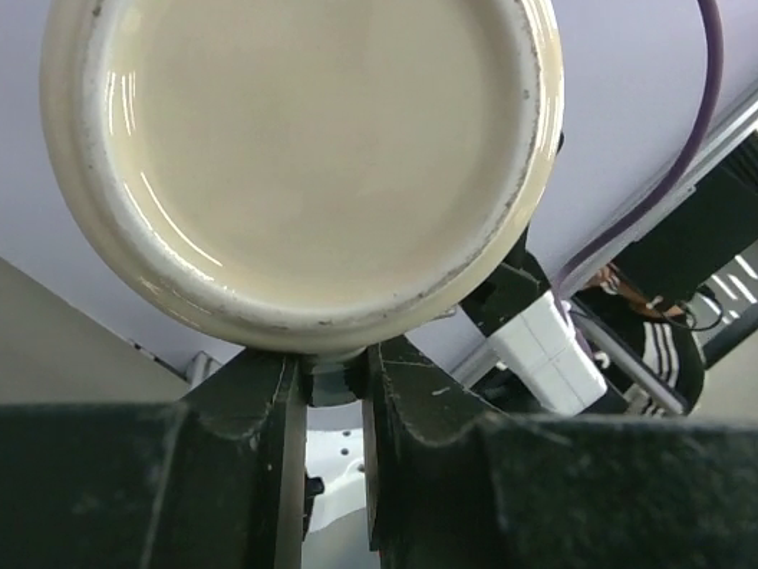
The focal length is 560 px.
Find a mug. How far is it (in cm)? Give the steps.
Pixel: (303, 85)
Endpoints: (43, 122), (560, 122)
Size in pixels = 560 - 43 = 517 px
Actual size ≈ 8.1 cm
Distance = focal length · actual size / size in pixels = 560 · 8.1 / 517 = 8.8 cm
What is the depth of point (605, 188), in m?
0.72
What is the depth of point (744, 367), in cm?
324.9
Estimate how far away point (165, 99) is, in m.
0.09
